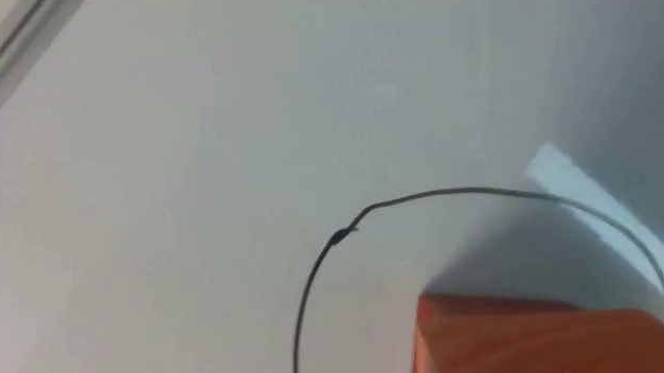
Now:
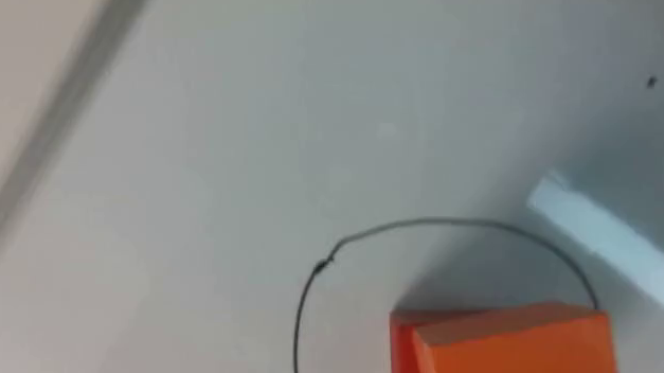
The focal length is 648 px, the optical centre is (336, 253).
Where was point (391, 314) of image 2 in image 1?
[420, 297]
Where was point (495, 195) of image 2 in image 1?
[561, 162]
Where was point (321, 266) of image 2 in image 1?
[340, 235]
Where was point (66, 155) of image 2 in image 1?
[28, 70]
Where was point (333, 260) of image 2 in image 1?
[355, 229]
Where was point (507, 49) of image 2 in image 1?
out of view
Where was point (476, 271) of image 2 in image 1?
[528, 253]
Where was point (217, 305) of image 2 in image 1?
[210, 272]
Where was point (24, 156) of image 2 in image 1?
out of view
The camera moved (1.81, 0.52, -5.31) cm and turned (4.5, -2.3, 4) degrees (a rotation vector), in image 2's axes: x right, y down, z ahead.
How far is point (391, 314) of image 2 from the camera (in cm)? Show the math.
Match in image 1: (420, 297)
Lens distortion: small
With the camera's turn undone = (420, 297) rotated by (-4.5, 2.3, -4) degrees = (452, 342)
Disparity in x = 452 - 391 = 61 px
Pixels from centre = 452 - 336 = 116 px
Depth = (focal length * move right - pixels from centre * move ahead) / disparity = (648 * 1.81 - 116 * (-5.31)) / 61 = (1172.88 - (-615.96)) / 61 = 1788.84 / 61 = 29.3 cm
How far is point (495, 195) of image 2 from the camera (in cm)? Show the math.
Match in image 1: (561, 162)
Lens distortion: small
With the camera's turn undone = (561, 162) rotated by (-4.5, 2.3, -4) degrees = (583, 196)
Disparity in x = 583 - 495 = 88 px
Pixels from centre = 583 - 336 = 247 px
Depth = (focal length * move right - pixels from centre * move ahead) / disparity = (648 * 1.81 - 247 * (-5.31)) / 88 = (1172.88 - (-1311.57)) / 88 = 2484.45 / 88 = 28.2 cm
